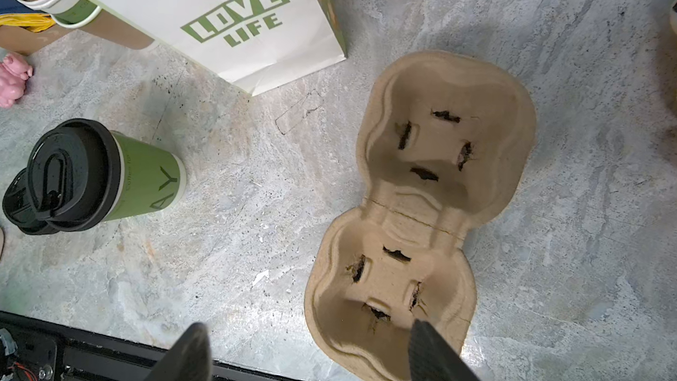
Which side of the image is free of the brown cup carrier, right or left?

Left

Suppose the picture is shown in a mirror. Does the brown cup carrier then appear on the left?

Yes

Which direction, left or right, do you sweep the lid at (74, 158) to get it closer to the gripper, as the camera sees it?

Right

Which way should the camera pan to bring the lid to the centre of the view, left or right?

Left

